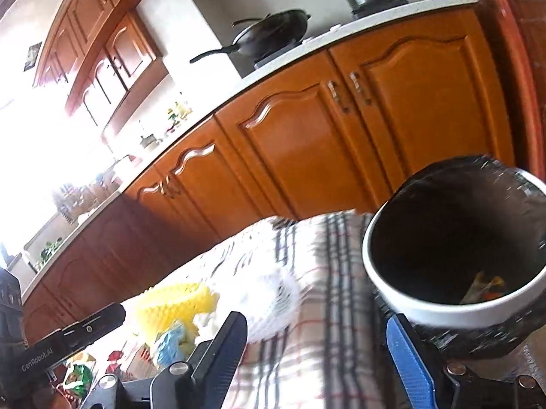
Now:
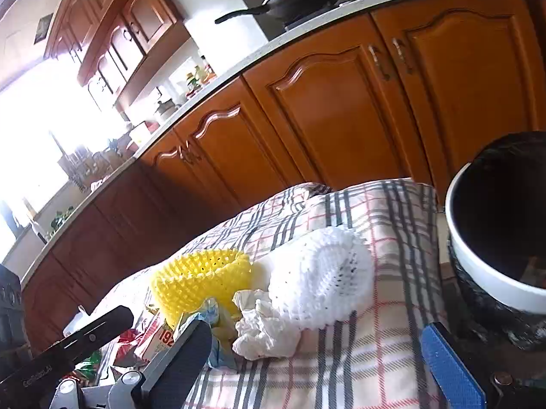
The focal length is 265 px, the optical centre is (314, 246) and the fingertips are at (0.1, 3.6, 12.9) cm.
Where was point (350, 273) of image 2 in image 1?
[283, 298]
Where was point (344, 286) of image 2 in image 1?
[278, 308]
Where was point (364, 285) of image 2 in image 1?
[291, 307]
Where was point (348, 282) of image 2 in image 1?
[281, 305]
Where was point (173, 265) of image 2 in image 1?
[150, 295]
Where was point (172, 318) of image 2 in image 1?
[149, 338]
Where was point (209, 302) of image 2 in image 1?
[176, 323]
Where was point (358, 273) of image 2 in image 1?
[288, 298]
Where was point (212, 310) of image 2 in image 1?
[178, 329]
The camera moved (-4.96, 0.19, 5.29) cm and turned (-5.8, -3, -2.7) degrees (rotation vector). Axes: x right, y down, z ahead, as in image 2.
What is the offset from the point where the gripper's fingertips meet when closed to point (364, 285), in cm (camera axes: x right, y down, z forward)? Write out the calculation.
Match in image 1: (291, 307)
Lens distortion: small
Without the rotation = (291, 307) rotated by (5.8, 3, 2.7) degrees = (303, 278)
Shift in x = 303 - 364 = -61 px
Pixels from centre = 303 - 314 = -11 px
Depth = (focal length * move right - pixels from centre * move ahead) / shift = (265 * (-4.96) - (-11) * 5.29) / (-61) = (-1314.4 - (-58.19)) / (-61) = -1256.21 / (-61) = 20.6 cm
Right of the camera = (x - centre x) * depth / focal length = (364 - 314) * 20.6 / 265 = 3.9 cm
Down from the camera = (y - centre y) * depth / focal length = (285 - 246) * 20.6 / 265 = 3.0 cm
From the fingertips = (right, down, depth) - fingertips = (3.9, 3.0, 20.6) - (0.1, 3.6, 12.9) = (3.8, -0.6, 7.7) cm
If I closed now, would that point be between the fingertips? no
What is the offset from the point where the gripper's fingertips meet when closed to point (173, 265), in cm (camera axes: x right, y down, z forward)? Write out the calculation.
Match in image 1: (150, 295)
Lens distortion: too large to triangulate
Estimated depth ~ 25.1 cm
Right of the camera ~ -14.8 cm
Down from the camera ~ 2.0 cm
From the fingertips = (right, down, depth) - fingertips = (-14.8, 2.0, 25.1) - (0.1, 3.6, 12.9) = (-14.9, -1.6, 12.2) cm
If I closed now, would that point be between the fingertips? no
